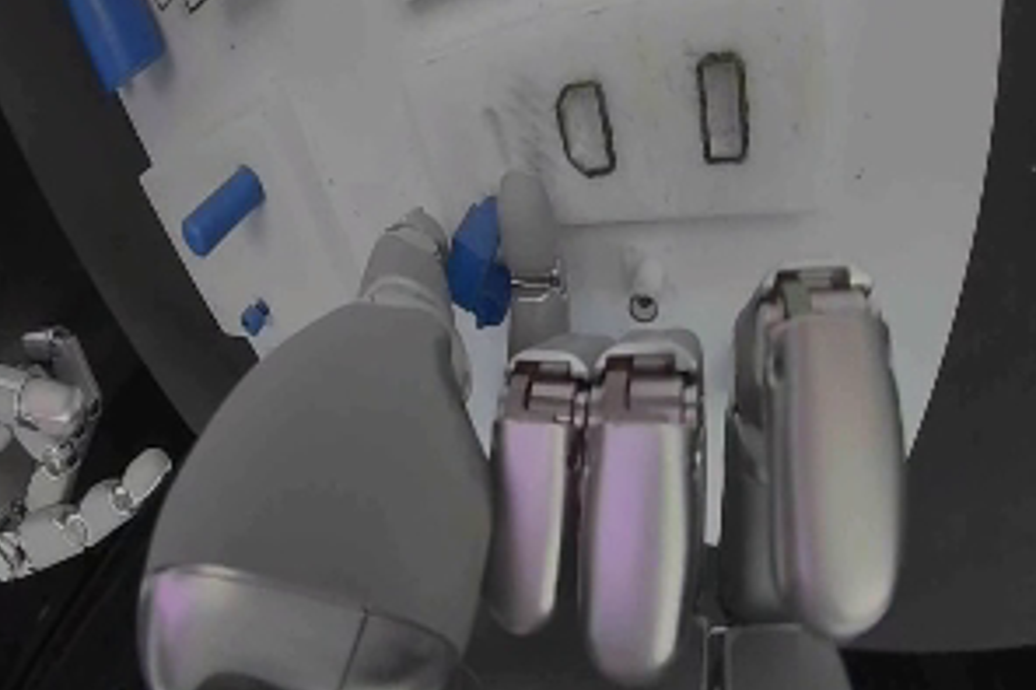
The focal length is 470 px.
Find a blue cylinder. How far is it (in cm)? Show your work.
Position in the image: (239, 190)
Endpoints: (189, 243), (258, 178)
Apparent span = √((258 − 189)² + (243 − 178)²) = 95 px
Real span ≈ 3.7 cm
Distance from the camera = focal length × real span ÷ apparent span = 470 × 3.7 ÷ 95 = 18.3 cm
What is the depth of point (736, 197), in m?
0.112
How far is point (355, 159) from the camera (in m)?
0.179
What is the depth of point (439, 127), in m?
0.145
